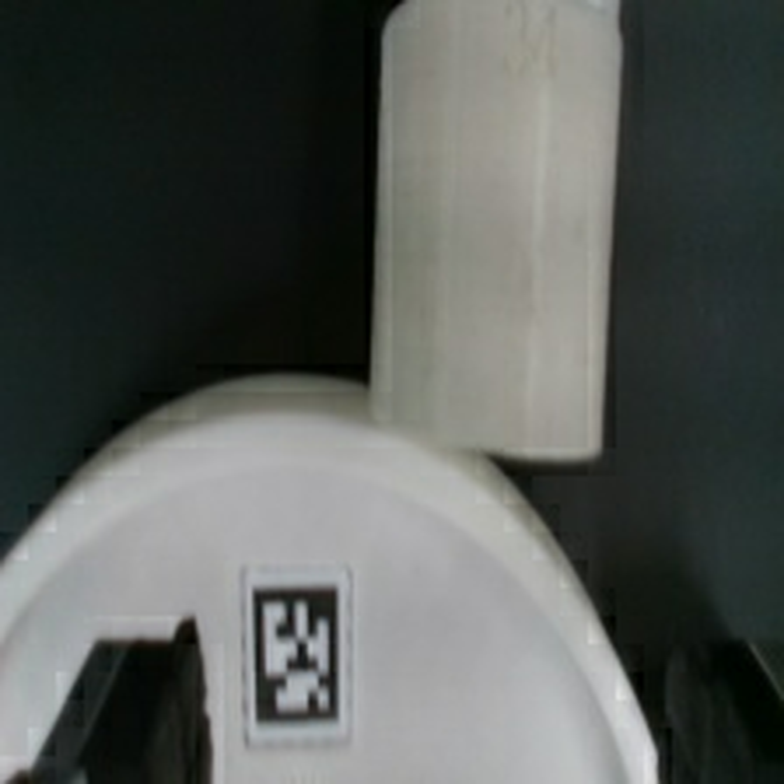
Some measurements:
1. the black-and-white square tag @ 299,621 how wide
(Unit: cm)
2.4
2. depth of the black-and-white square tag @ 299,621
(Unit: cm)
12.9
